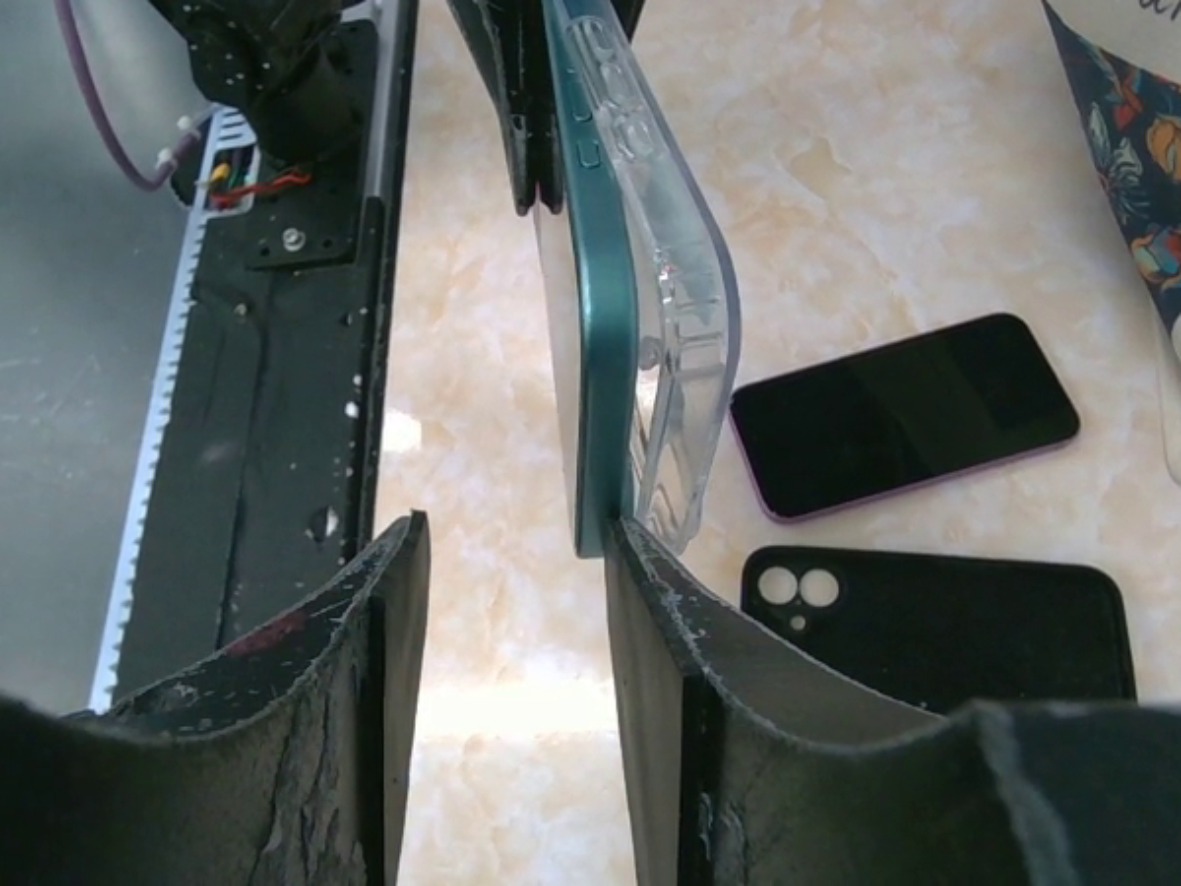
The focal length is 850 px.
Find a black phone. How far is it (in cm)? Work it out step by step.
Pixel: (943, 402)
Edge pixels: (746, 459), (1051, 372)
Apparent span = √((1051 − 746)² + (459 − 372)²) = 317 px
Physical span ≈ 14.5 cm
Distance from the camera = focal length × physical span / apparent span = 850 × 14.5 / 317 = 38.9 cm
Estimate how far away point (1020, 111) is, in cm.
45.8
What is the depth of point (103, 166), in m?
0.583
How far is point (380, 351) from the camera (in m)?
0.483
